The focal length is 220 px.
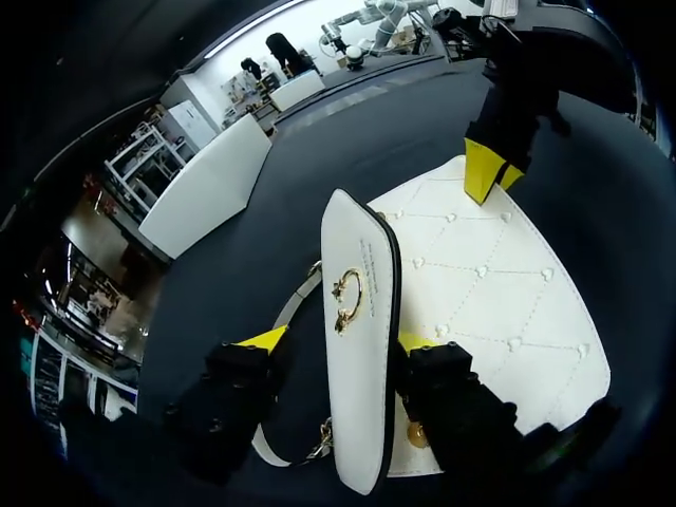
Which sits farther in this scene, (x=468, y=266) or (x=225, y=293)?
(x=225, y=293)

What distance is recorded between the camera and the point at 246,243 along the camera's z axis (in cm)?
35.5

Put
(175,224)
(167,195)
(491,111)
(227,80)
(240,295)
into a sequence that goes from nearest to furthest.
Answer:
1. (491,111)
2. (240,295)
3. (167,195)
4. (175,224)
5. (227,80)

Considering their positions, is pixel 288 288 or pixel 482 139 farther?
pixel 288 288

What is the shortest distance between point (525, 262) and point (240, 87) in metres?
6.044

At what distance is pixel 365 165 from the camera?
33.2 cm

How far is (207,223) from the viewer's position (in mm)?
446

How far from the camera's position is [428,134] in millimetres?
313

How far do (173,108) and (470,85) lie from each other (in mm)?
5279

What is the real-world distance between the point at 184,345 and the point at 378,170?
41.2 centimetres

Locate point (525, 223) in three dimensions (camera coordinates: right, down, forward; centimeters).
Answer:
(11.5, -1.7, 10.0)

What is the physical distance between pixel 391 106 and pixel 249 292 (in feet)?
1.712

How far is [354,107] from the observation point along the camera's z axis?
581mm

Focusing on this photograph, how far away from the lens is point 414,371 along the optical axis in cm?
7.1

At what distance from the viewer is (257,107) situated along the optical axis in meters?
4.334

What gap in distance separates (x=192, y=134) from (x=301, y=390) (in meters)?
5.242

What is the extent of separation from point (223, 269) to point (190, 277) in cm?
13.1

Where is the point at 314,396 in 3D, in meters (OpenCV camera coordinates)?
(-0.019, 0.121, 0.158)

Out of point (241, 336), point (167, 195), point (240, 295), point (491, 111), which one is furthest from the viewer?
point (167, 195)

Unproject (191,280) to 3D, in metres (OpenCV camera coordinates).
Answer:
(-0.298, 0.058, 0.385)

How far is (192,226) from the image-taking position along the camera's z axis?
0.445m

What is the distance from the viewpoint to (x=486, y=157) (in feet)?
0.368

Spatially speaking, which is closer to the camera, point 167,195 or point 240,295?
point 240,295
